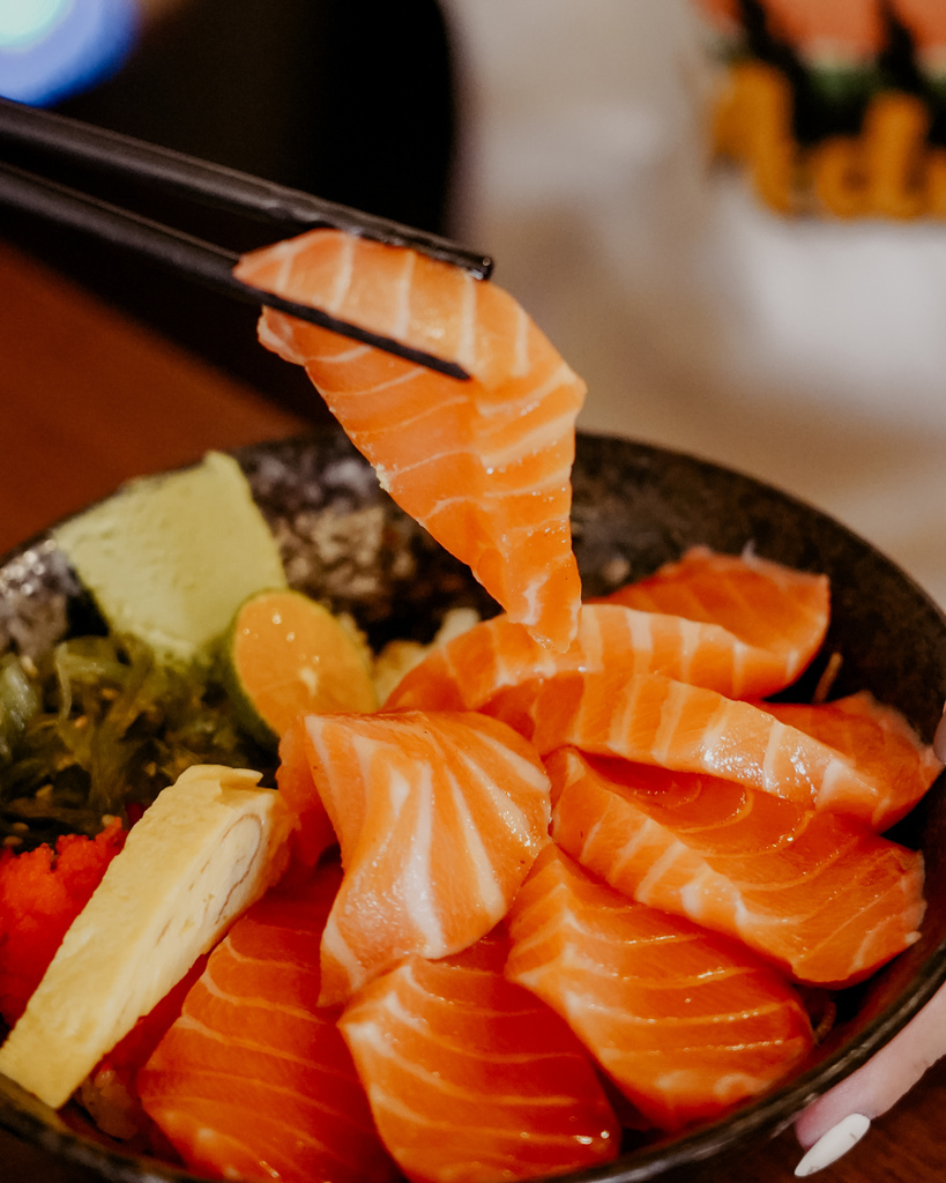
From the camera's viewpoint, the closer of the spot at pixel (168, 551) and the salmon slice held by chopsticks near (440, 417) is the salmon slice held by chopsticks near (440, 417).
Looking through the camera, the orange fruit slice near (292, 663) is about 10.1 in away.
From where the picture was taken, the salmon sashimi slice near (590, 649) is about 9.2 in away.
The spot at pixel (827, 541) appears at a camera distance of 9.9 in.
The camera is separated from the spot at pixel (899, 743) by 8.9 in.
